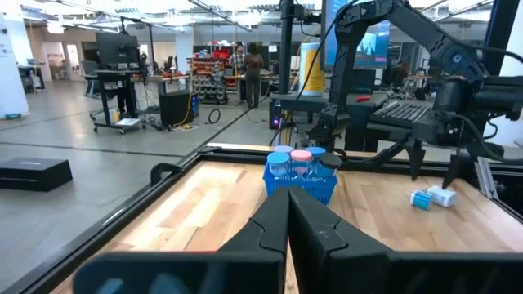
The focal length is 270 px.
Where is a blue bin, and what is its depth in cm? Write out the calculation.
Pixel: (320, 189)
Edges: (263, 179), (332, 191)
Span in the image = sqrt((332 - 263)^2 + (191 - 179)^2) = 70 px
True span: about 14.2 cm
Distance = focal length * true span / span in the image = 270 * 14.2 / 70 = 54.8 cm
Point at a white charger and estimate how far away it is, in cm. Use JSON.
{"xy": [444, 196], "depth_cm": 54.5}
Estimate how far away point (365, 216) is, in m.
0.52
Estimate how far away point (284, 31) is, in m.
1.12
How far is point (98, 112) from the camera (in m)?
4.73
